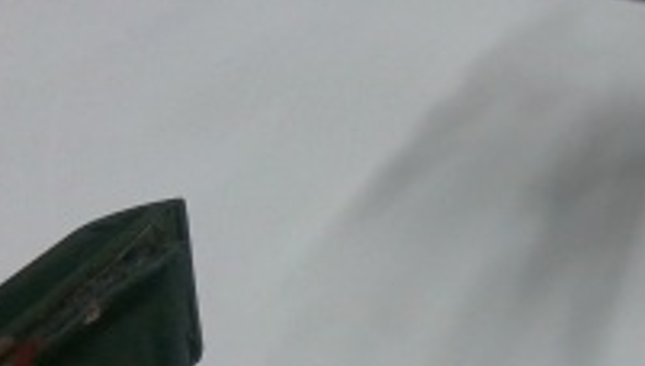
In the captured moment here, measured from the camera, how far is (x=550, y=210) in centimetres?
29.9

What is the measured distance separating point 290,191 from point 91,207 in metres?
0.083

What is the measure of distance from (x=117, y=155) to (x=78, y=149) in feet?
0.065

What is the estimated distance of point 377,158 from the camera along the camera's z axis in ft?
1.105

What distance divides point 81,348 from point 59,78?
1.196ft

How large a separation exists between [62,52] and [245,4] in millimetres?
116

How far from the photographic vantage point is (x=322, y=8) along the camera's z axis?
1.551ft

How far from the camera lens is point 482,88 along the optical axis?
15.15 inches

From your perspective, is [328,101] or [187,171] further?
[328,101]

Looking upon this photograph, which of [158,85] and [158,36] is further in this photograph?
[158,36]

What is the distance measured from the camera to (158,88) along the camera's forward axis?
0.399 metres

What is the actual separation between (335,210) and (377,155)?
0.045 meters

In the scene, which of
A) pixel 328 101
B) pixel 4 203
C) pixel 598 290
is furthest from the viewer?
pixel 328 101

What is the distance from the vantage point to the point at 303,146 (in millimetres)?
349

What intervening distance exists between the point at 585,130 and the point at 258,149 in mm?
166

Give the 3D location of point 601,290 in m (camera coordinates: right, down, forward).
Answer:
(0.110, 0.042, 0.260)

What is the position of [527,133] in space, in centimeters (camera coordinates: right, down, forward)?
(10.6, -2.6, 34.9)

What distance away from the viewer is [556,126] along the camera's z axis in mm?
353

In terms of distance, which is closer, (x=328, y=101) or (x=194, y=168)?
(x=194, y=168)

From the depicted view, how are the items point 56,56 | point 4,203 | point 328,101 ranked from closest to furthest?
point 4,203
point 328,101
point 56,56

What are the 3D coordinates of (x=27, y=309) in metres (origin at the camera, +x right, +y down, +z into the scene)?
(-0.026, 0.012, 0.069)

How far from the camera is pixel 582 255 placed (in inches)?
10.86

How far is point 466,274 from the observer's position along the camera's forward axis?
272mm
